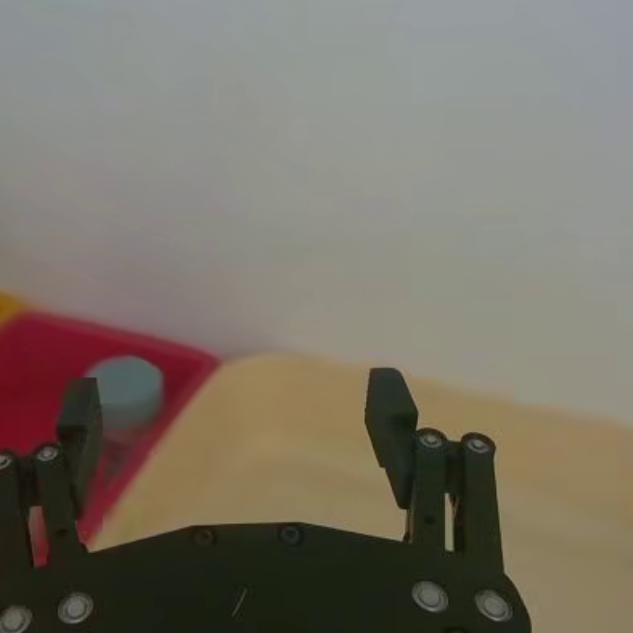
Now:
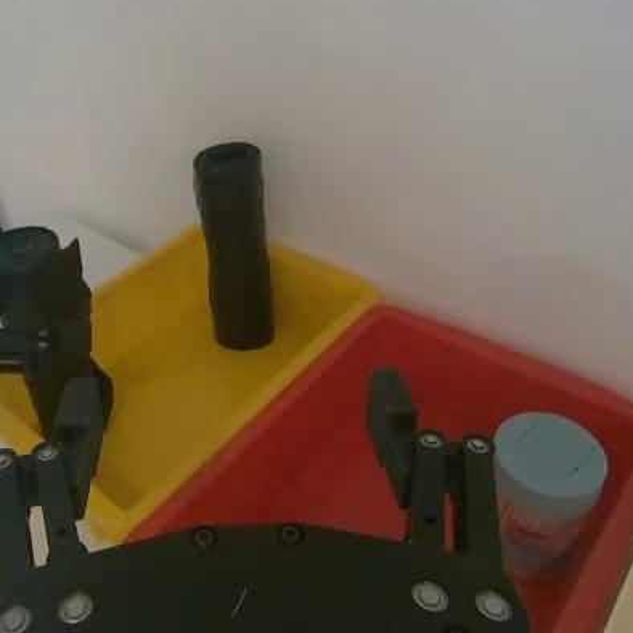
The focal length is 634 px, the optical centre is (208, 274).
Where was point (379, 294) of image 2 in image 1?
[21, 304]
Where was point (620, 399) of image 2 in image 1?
[189, 348]
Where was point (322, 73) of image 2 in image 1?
out of view
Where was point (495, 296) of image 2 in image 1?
[104, 290]
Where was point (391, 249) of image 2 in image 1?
[28, 266]
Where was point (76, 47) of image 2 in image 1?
out of view
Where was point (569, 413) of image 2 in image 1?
[158, 366]
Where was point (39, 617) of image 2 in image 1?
on the gripper
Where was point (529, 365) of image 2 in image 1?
[130, 337]
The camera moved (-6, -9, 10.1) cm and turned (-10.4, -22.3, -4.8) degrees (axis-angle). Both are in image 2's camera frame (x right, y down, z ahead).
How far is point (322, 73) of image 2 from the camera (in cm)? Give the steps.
Match in image 1: out of view, so can't triangulate
Depth by eye ≈ 38.8 cm
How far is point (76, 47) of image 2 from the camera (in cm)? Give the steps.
Match in image 1: out of view, so can't triangulate
Depth by eye ≈ 55.7 cm
